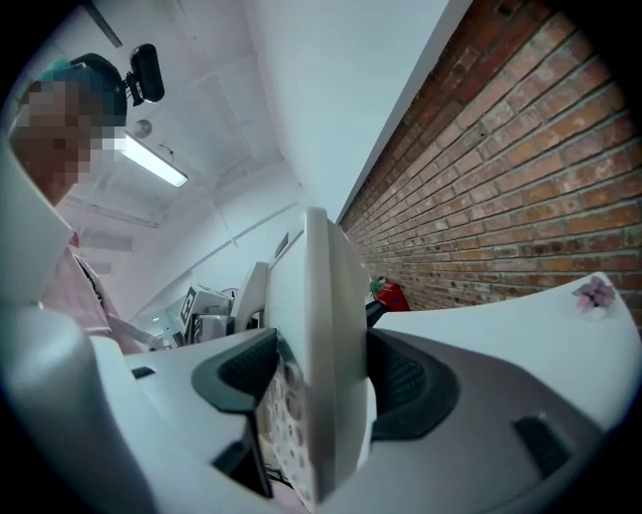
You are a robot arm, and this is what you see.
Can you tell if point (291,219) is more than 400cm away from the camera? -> No.
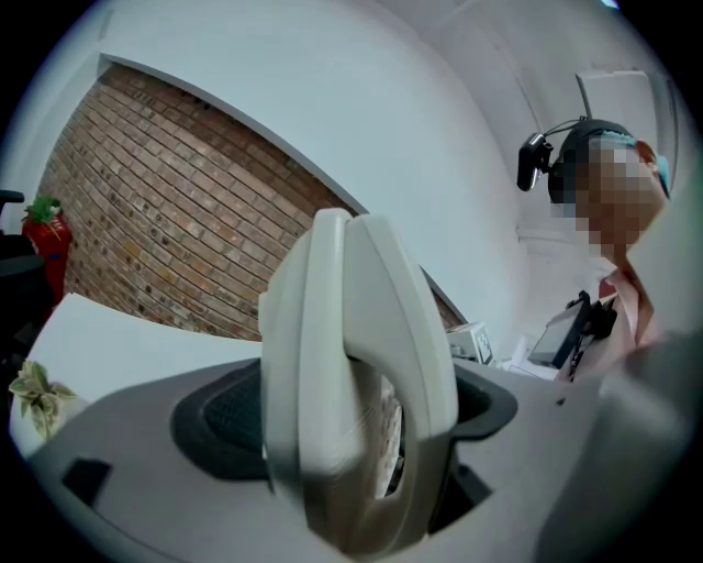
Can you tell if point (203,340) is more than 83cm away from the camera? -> No.
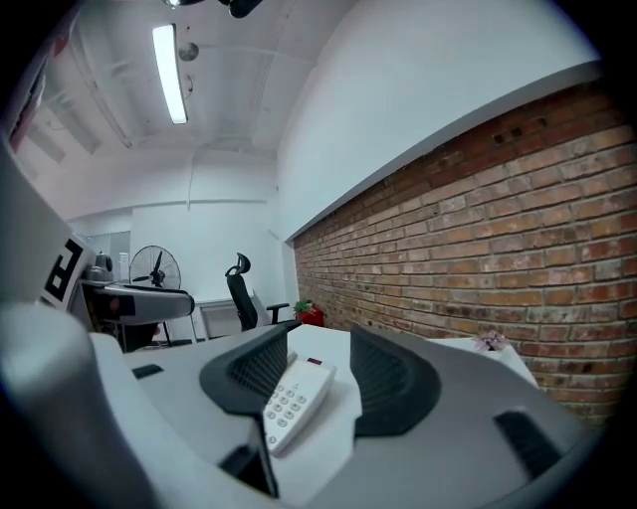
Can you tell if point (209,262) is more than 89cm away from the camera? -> Yes.
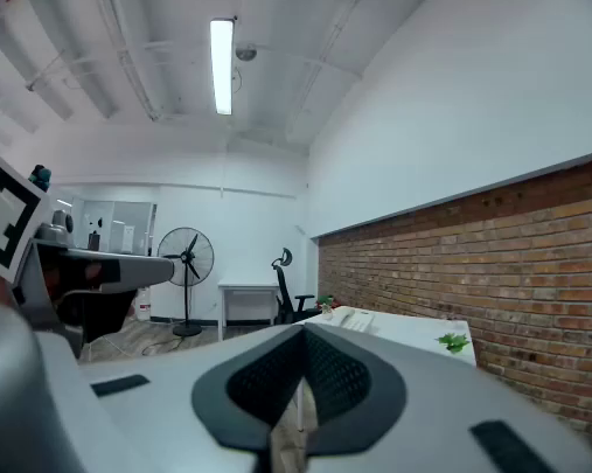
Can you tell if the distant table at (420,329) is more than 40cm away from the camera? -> Yes.
